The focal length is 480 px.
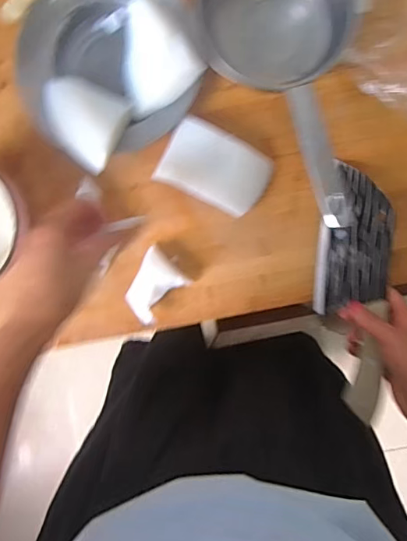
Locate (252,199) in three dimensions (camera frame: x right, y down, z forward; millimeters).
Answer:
(56, -82, 539)

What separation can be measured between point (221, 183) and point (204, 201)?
1.16 inches

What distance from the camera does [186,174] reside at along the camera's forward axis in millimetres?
523

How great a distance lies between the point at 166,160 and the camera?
0.518m

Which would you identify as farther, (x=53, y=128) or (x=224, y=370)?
(x=224, y=370)

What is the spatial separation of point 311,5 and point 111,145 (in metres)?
0.273

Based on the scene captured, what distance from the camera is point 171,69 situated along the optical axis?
504 millimetres

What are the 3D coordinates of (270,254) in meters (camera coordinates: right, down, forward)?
(0.078, -0.020, 0.551)

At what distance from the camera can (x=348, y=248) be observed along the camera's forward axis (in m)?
0.515

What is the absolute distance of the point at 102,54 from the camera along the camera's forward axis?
0.545 metres

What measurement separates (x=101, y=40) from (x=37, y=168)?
17.2 centimetres

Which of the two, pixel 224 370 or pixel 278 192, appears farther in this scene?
pixel 224 370

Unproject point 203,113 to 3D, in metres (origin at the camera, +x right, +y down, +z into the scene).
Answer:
(0.000, -0.185, 0.539)

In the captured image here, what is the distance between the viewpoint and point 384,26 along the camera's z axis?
1.588 ft

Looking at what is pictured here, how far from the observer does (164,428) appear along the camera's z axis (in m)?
0.506

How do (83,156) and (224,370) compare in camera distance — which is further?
(224,370)

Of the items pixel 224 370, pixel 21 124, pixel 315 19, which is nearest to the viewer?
pixel 315 19

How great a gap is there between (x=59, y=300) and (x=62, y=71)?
11.47 inches

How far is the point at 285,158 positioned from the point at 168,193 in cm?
14.4

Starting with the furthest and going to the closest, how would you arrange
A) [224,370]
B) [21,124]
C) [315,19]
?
[224,370] > [21,124] > [315,19]

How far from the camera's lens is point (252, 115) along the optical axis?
530mm

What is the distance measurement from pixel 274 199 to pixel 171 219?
0.122 m

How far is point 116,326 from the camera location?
57.7cm
